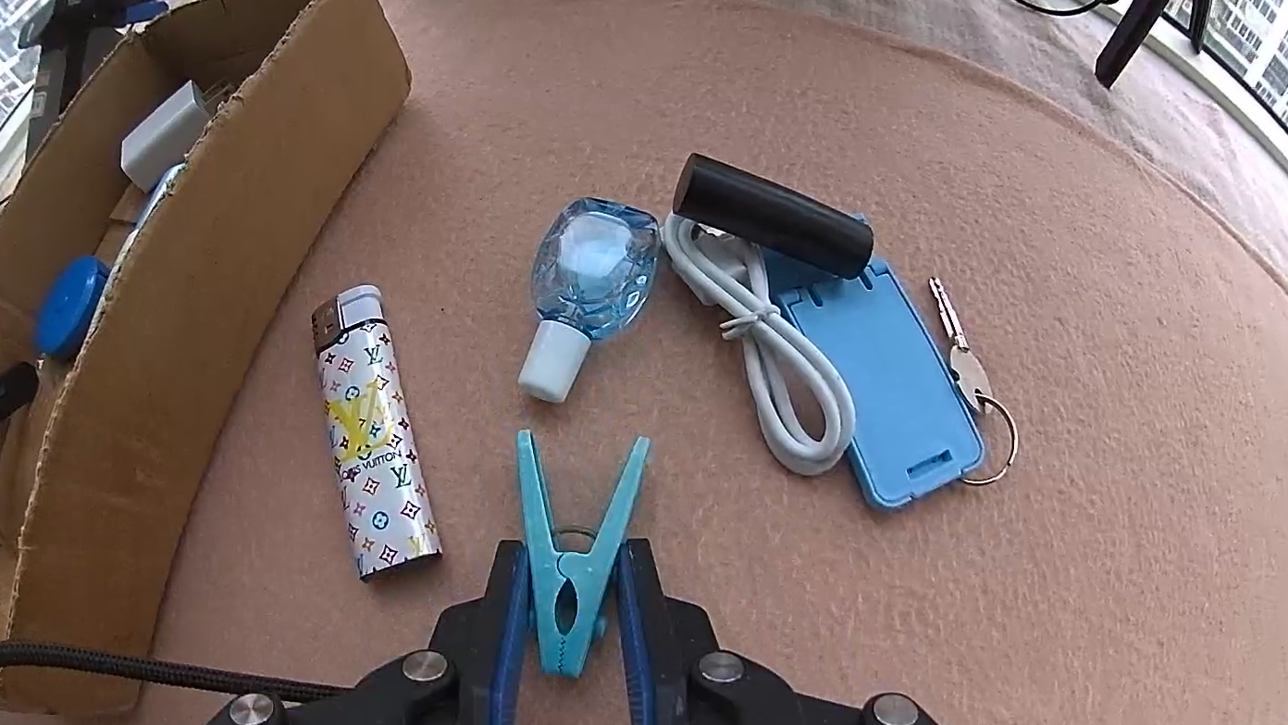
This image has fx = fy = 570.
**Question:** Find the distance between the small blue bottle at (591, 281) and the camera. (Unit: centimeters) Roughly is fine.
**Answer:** approximately 14 cm

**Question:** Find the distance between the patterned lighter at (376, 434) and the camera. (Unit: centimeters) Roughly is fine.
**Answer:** approximately 14 cm

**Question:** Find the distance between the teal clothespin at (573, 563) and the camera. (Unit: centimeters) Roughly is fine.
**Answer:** approximately 11 cm

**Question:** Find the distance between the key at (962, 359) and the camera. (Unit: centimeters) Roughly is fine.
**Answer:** approximately 13 cm

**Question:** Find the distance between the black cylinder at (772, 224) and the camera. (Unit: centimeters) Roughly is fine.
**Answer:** approximately 13 cm

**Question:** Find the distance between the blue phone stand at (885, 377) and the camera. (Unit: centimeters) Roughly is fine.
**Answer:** approximately 13 cm

